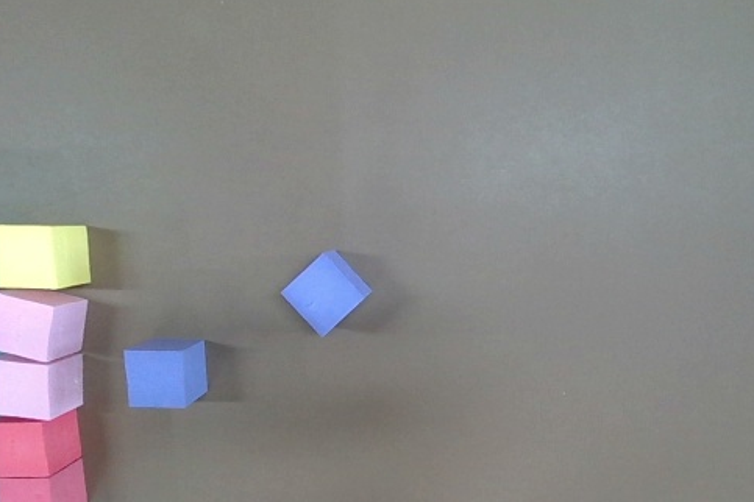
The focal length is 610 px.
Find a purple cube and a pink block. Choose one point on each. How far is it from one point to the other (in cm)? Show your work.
Purple cube: at (328, 289), depth ≈ 59.1 cm
Pink block: at (36, 326), depth ≈ 60.8 cm
Gap across the image ≈ 30.3 cm
Depth gap = 60.8 - 59.1 = 1.7 cm
Straight-line distance = √(gap across the image² + depth gap²) = √(30.3² + 1.7²) = 30.3 cm
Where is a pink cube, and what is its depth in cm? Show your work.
Position in the image: (25, 388)
Edges: (36, 362), (36, 418)
Span in pixels = 418 - 362 = 56 px
Actual span ≈ 6.0 cm
Depth = focal length × actual span / span in pixels = 610 × 6.0 / 56 = 65.4 cm
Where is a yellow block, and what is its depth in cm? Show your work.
Position in the image: (33, 256)
Edges: (40, 226), (40, 287)
Span in pixels = 287 - 226 = 61 px
Actual span ≈ 6.1 cm
Depth = focal length × actual span / span in pixels = 610 × 6.1 / 61 = 61.0 cm
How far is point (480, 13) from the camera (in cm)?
59.8
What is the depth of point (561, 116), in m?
0.614
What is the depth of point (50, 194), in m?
0.640
